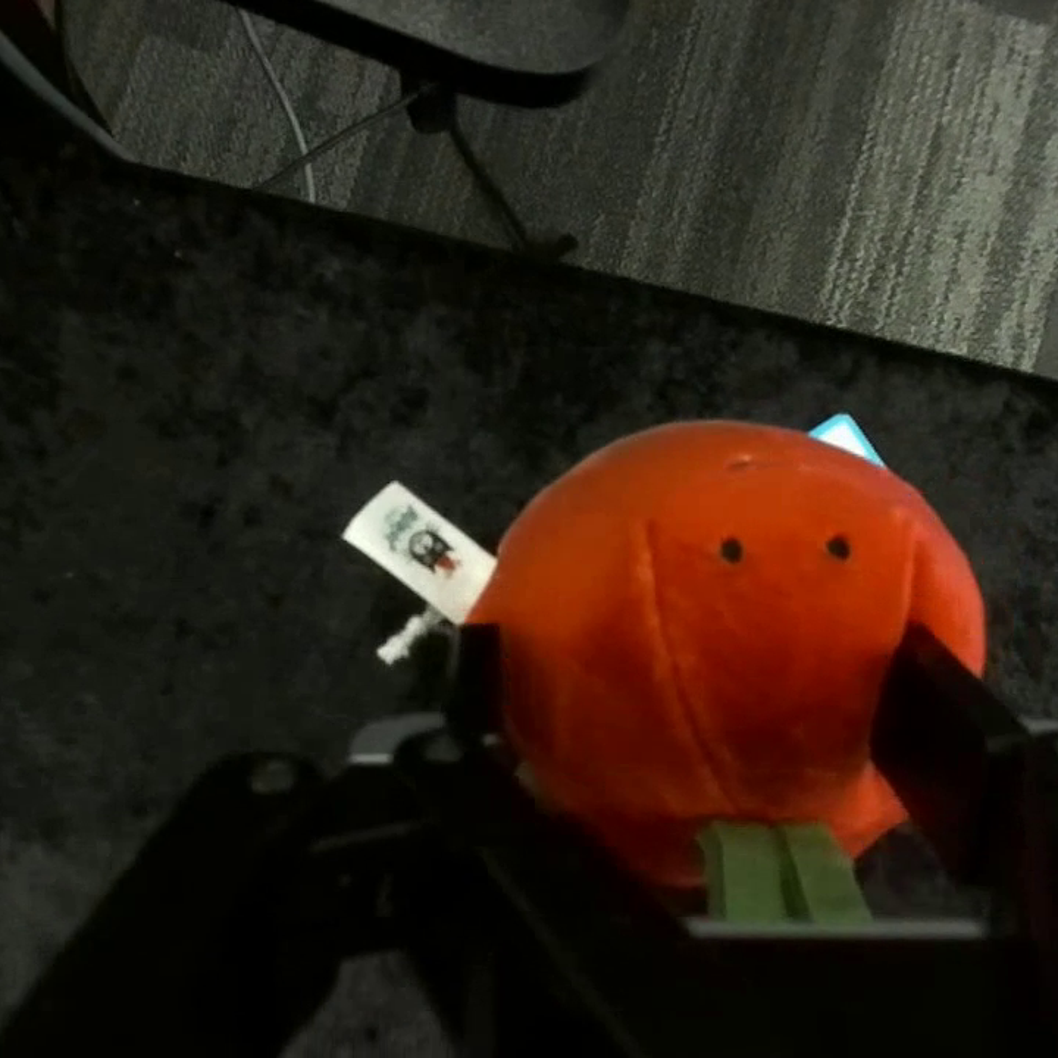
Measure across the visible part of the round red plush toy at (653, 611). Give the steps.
Real span ≈ 6.0 cm
Edges: (508, 532), (871, 731)
Apparent span = √((871 − 508)² + (731 − 532)²) = 414 px
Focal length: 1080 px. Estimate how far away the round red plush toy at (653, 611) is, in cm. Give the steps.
Distance = focal length × real span ÷ apparent span = 1080 × 6.0 ÷ 414 = 15.7 cm
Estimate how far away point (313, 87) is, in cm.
120.7
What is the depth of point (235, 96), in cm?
120.1
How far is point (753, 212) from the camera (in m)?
1.270
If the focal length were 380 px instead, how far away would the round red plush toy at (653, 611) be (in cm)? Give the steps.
Distance = focal length × real span ÷ apparent span = 380 × 6.0 ÷ 414 = 5.5 cm
